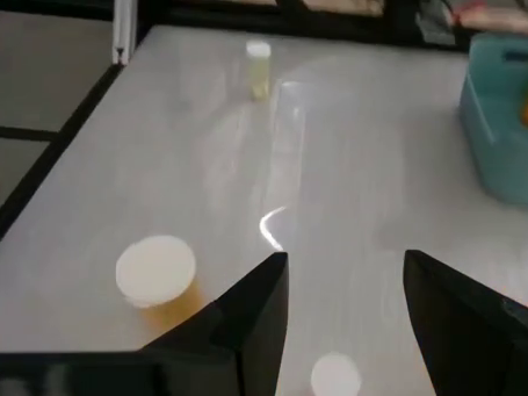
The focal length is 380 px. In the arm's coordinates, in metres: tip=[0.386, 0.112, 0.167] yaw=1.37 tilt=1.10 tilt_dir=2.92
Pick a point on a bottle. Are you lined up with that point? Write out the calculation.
Bottle: pixel (332, 381)
Spot straight below the gripper: (326, 389)
Error right in the image ≈ 0.002 m
Error up in the image ≈ 0.004 m
Image right, in the arm's axes = (cos(yaw), sin(yaw)) = (cos(1.37), sin(1.37)) = (0.199, 0.980)
Image up, in the arm's axes = (-sin(yaw), cos(yaw)) = (-0.980, 0.199)
Move = error right × image right + error up × image up = 0.002 × (0.199, 0.980) + 0.004 × (-0.980, 0.199) = (-0.004, 0.003) m
Goal = tip + move = (0.386, 0.112) + (-0.004, 0.003) = (0.382, 0.115) m
Length of the move = √((-0.004)² + 0.003²) = 0.005 m
Lined up (within 0.02 m)? 0.005 < 0.02, so yes
